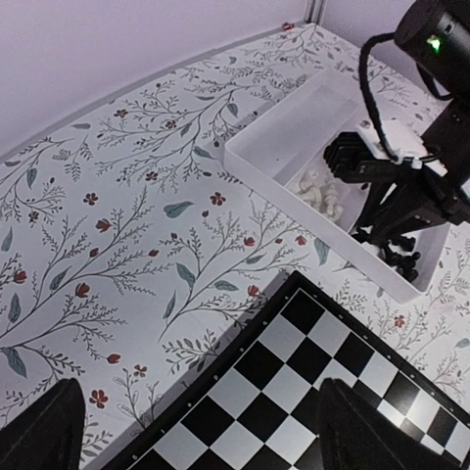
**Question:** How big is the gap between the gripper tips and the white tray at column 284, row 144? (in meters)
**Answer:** 0.365 m.

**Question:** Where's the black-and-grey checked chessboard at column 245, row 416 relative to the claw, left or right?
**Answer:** Right.

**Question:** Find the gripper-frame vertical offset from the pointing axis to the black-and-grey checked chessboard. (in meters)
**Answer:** Down: 0.151 m.

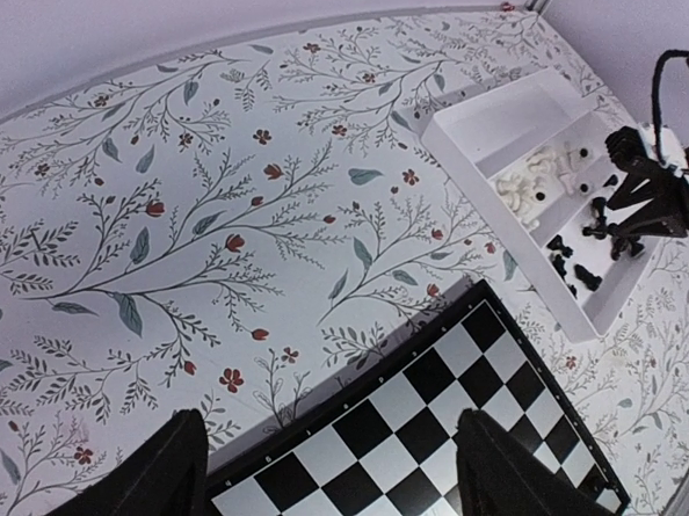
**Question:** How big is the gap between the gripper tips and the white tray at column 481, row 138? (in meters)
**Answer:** 0.381 m.

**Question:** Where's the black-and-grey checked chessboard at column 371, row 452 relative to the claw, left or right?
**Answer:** Right.

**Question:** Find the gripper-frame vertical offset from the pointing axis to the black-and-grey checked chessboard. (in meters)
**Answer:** Down: 0.150 m.

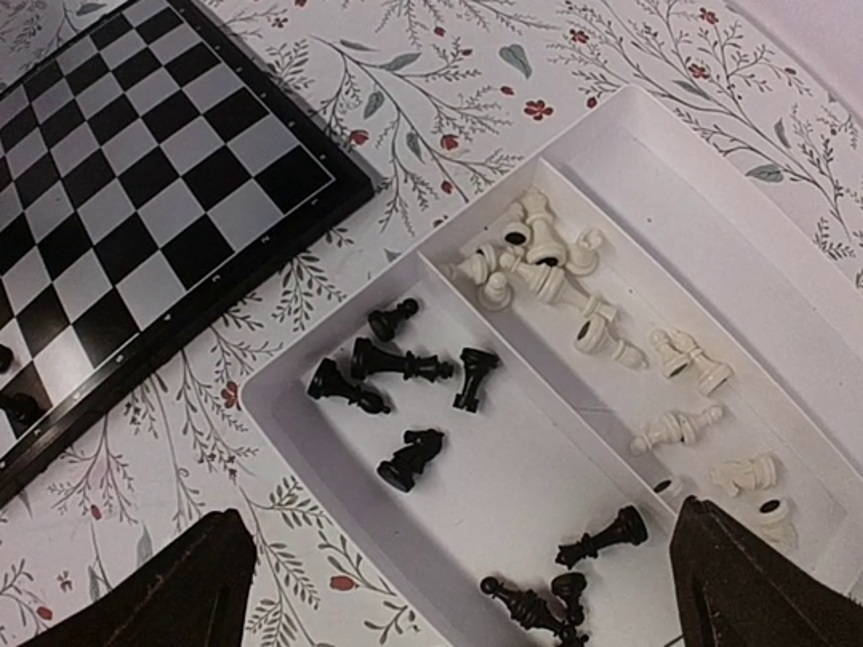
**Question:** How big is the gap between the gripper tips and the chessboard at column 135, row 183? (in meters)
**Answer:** 0.274 m.

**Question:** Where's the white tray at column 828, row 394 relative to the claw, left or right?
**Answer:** Right.

